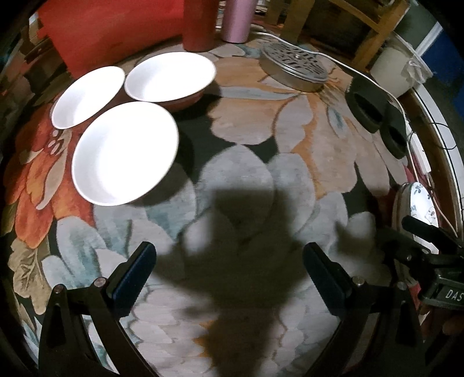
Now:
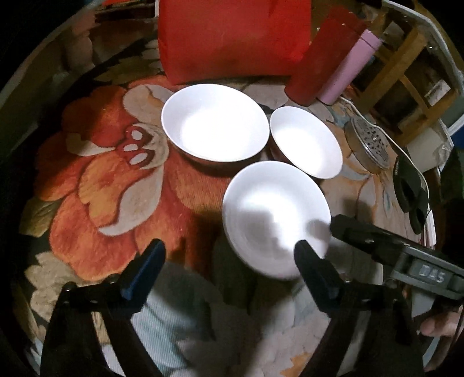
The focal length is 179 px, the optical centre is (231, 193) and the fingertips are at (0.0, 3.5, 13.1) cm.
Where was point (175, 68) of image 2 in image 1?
[75, 71]
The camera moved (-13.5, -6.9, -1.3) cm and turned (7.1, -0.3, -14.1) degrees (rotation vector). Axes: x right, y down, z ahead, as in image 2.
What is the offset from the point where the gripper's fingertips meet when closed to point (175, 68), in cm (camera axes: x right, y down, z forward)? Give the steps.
Match in image 1: (75, 71)
Lens distortion: too large to triangulate
Depth by eye ≈ 21.4 cm
Right of the camera ≈ -8.6 cm
Down from the camera ≈ -19.2 cm
Offset = (right, down, depth) - fingertips = (-8.6, -19.2, 21.4) - (0.0, 3.5, 13.1) = (-8.6, -22.7, 8.3) cm
Would closing now pinch that exact spot? no
